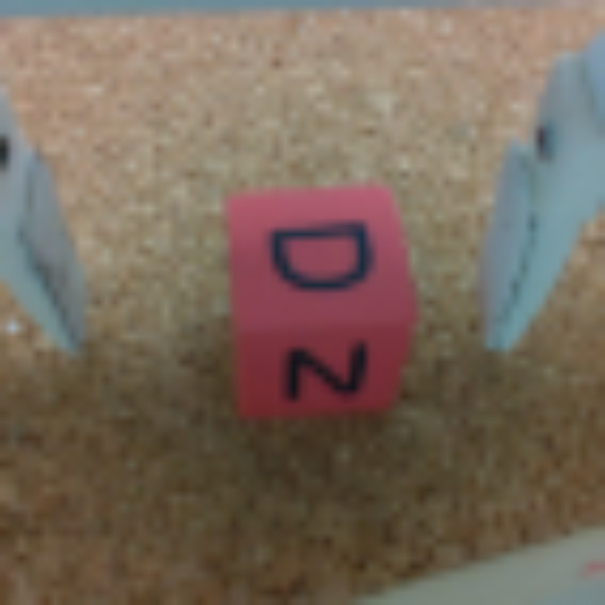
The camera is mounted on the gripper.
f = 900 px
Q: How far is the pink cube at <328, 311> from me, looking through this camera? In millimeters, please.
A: The camera is 165 millimeters from the pink cube at <328, 311>.
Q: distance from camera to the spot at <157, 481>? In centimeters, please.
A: 18.2 centimeters from the camera.
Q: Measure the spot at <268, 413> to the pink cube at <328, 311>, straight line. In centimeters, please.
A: 3.3 centimeters
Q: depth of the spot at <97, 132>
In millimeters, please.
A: About 235 millimeters from the camera.
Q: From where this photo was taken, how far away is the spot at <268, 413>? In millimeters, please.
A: It's roughly 187 millimeters from the lens.
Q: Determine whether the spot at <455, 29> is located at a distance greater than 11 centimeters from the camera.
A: yes
